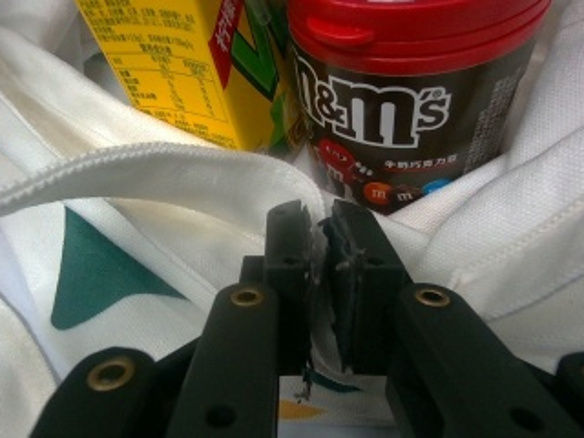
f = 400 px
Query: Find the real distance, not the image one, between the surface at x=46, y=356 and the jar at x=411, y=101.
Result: 13.4 centimeters.
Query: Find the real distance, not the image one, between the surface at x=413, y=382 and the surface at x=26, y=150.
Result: 13.4 centimeters.
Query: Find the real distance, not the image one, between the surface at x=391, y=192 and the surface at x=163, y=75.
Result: 7.6 centimeters.
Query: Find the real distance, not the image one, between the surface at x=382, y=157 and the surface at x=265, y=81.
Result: 4.4 centimeters.
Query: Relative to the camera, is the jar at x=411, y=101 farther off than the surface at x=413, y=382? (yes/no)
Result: Yes.
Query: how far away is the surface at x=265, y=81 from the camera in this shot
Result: 12.3 centimeters.
